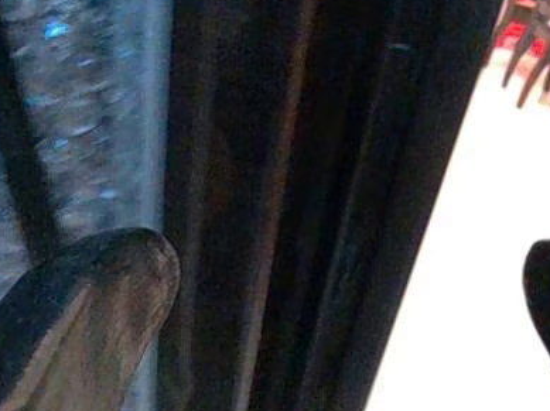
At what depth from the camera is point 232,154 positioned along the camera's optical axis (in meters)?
0.123

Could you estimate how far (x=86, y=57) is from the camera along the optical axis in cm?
11.4

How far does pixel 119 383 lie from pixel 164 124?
0.179 ft

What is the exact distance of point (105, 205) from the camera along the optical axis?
0.131 meters

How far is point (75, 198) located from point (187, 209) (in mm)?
26

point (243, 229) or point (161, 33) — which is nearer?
point (161, 33)

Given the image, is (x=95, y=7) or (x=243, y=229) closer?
(x=95, y=7)

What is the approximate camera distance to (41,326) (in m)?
0.065

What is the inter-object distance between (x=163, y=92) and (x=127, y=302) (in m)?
0.047

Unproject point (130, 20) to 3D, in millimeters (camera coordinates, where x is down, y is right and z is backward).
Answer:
(-35, -27, -108)

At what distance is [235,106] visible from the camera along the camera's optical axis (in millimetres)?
117

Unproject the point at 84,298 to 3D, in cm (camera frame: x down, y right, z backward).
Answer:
(1.1, -2.3, -7.0)

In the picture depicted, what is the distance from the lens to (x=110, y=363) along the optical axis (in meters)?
0.079

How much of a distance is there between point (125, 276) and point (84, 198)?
5.4 cm

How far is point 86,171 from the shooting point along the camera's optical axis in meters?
0.127

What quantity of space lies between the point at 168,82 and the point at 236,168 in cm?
2.4

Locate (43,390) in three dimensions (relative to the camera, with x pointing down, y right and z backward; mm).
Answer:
(19, -24, -61)

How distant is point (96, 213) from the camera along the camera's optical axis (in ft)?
0.436

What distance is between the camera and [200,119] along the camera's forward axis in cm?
11.8
